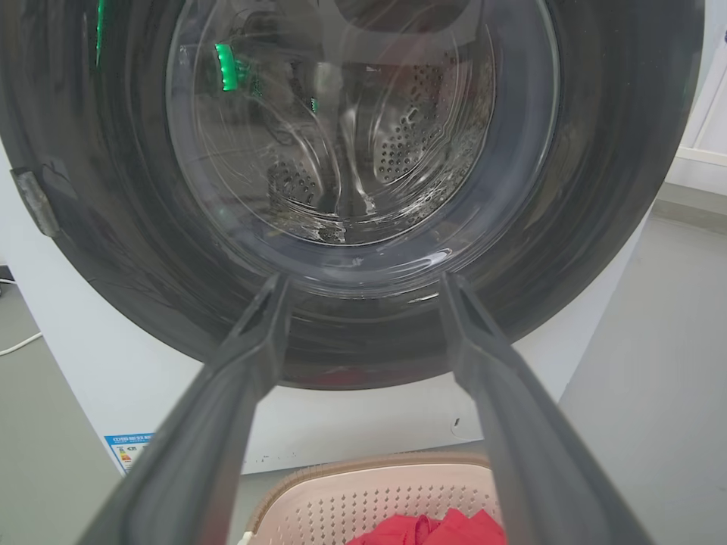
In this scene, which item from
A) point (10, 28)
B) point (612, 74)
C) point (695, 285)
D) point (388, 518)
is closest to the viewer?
point (10, 28)

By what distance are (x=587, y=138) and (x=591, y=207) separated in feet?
0.199

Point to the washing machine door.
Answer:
(609,188)

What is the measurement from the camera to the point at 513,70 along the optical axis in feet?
1.007

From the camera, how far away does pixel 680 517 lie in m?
0.508

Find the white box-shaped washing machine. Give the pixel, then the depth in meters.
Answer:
(79, 356), 0.368 meters

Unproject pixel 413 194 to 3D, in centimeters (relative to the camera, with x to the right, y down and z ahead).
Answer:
(5.3, -8.1, 39.0)

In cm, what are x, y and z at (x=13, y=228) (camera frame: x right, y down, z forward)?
(-27.6, -3.5, 28.9)

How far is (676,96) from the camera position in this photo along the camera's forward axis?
0.873ft

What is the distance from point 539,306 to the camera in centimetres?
36.3

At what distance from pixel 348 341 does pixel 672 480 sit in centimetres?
58.8

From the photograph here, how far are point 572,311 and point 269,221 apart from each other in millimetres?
363

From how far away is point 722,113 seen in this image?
1.353m

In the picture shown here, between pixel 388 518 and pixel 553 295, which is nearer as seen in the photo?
pixel 553 295

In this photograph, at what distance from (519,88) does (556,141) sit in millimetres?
57

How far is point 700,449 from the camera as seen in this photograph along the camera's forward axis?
598mm

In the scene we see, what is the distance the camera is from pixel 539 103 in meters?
0.310

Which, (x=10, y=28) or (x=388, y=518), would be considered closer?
(x=10, y=28)

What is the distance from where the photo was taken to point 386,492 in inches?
17.18
